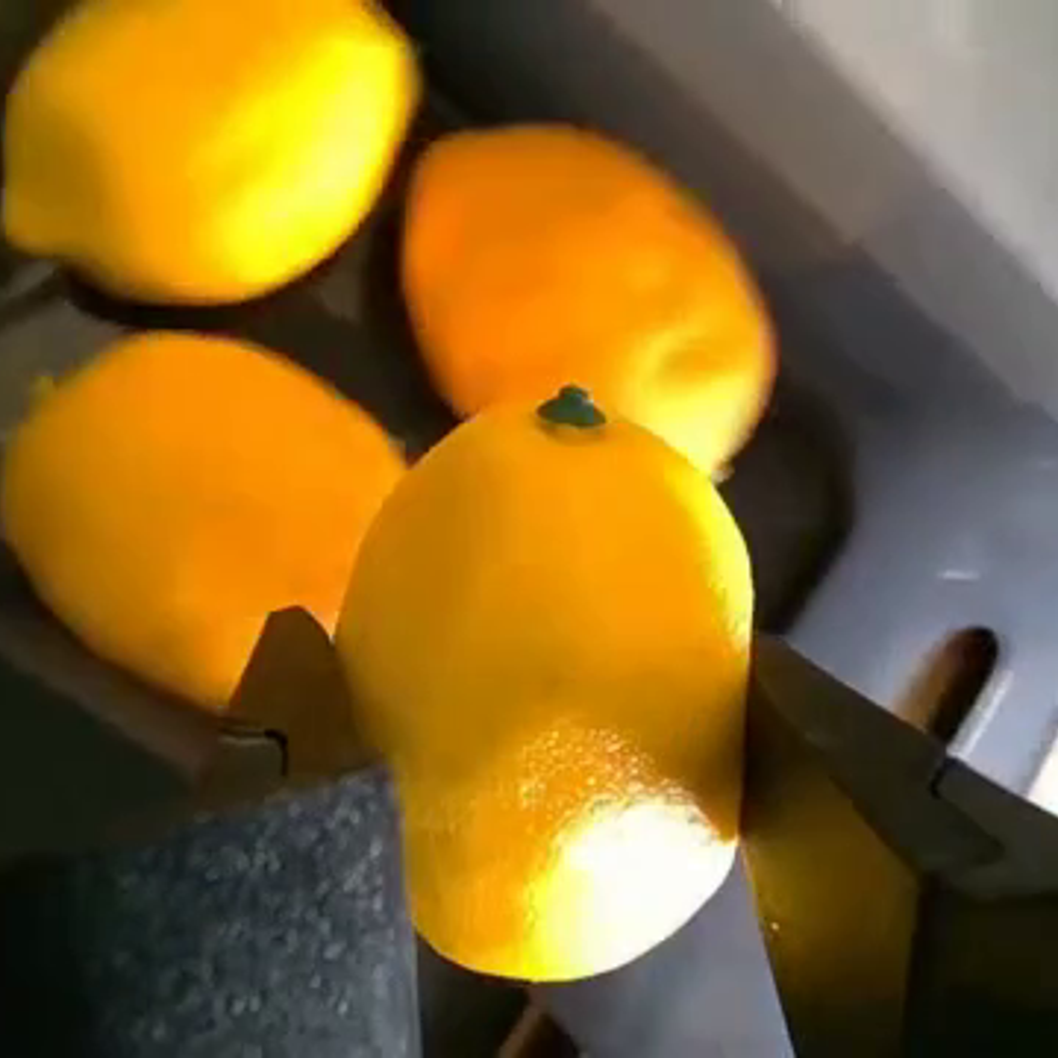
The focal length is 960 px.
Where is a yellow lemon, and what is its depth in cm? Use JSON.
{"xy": [545, 612], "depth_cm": 8.2}
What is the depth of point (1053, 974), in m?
0.05
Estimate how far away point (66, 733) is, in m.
0.18
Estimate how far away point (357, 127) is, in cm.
15.8
